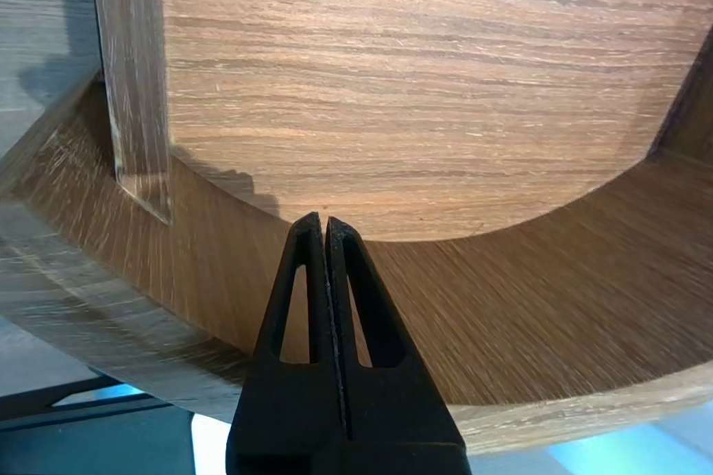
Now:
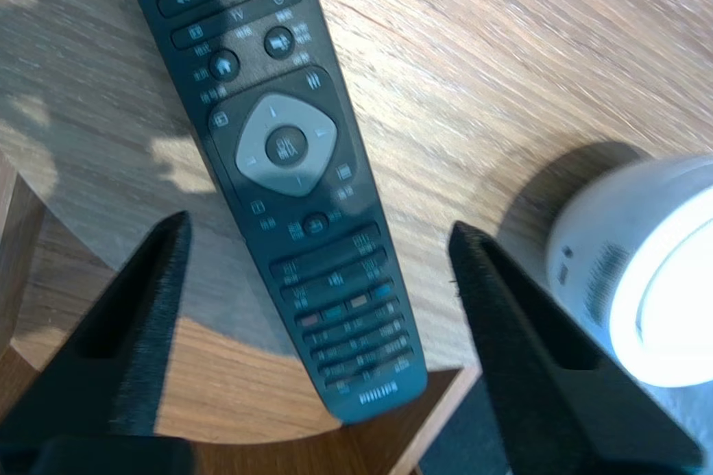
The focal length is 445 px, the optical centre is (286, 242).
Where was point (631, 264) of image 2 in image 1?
out of view
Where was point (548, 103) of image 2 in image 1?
out of view
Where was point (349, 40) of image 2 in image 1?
out of view
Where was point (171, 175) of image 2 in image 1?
out of view
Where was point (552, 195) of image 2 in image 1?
out of view
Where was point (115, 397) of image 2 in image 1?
on the gripper
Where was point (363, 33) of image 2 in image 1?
out of view
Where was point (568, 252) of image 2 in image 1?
out of view
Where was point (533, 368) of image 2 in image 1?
on the gripper
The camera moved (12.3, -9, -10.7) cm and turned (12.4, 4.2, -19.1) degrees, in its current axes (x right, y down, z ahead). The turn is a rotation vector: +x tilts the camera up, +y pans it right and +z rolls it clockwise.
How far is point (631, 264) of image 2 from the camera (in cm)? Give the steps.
In image 1: out of view, so can't triangulate
Depth ≈ 13.0 cm
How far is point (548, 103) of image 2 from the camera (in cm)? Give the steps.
In image 1: out of view, so can't triangulate
Depth ≈ 17.1 cm
